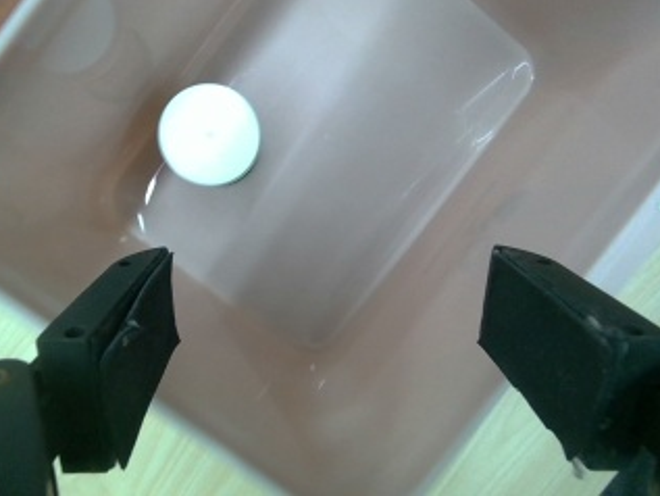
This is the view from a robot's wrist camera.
- Judging by the image, how wide do you think the round white cap is (meters)? Digits only.
= 0.041
- What's the camera depth reading for the round white cap (meters)? Digits only.
= 0.180
